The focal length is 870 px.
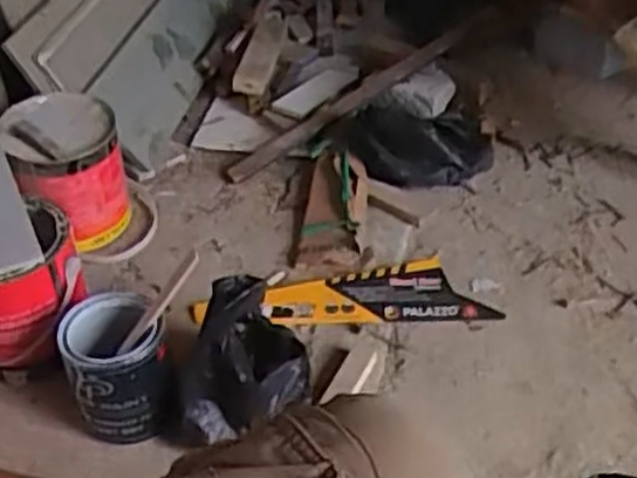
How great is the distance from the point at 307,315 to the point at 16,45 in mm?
557

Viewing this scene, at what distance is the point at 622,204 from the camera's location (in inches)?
47.22

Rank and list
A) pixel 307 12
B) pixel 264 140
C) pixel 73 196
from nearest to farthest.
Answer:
pixel 73 196, pixel 264 140, pixel 307 12

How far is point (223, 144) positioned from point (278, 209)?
180 mm

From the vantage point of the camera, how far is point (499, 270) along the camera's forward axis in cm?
111.0

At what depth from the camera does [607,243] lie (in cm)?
114.0

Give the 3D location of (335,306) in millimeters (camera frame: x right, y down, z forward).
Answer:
(21, 82, 1051)

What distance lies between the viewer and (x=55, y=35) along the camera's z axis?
3.924ft

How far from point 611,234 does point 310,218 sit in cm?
39.8

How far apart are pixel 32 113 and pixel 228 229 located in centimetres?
30.0

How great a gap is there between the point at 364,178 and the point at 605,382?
429mm

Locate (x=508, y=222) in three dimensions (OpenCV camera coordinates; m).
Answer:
(0.256, -0.023, 1.172)

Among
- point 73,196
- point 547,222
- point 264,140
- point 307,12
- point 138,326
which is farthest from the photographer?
point 307,12

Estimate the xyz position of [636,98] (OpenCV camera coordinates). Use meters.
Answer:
(0.512, -0.225, 1.404)

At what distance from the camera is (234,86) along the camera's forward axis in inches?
53.74

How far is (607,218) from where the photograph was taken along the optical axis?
117.6 centimetres

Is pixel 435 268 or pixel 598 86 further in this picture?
pixel 598 86

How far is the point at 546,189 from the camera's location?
1.222 metres

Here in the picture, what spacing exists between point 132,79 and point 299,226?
36.9 centimetres

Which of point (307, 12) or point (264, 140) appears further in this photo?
point (307, 12)

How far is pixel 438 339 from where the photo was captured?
1027 millimetres

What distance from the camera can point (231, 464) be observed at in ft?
1.375

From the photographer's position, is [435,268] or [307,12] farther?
[307,12]
